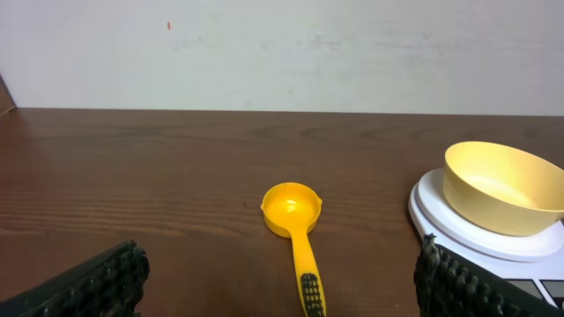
Operator: How much distance separates the camera from the white scale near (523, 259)? Reply in plain English.
Robot: Its depth is about 26.0 centimeters.
Operator: What distance is the yellow scoop near (291, 206) from the robot's fingertips? Reply in plain English.
Robot: My estimate: 25.6 centimeters.
Operator: Self-check: in my camera frame, up or down to aim at the white scale? Reply in plain English.
Robot: It's down.
